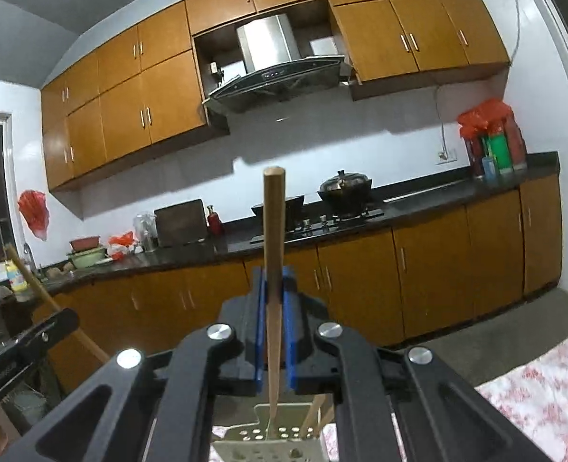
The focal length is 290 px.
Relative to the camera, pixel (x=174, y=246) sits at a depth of 6.6 ft.
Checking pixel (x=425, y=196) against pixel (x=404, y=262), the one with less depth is pixel (x=404, y=262).
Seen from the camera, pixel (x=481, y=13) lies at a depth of 3.8 ft.
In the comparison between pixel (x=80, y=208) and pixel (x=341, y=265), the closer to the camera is pixel (x=341, y=265).
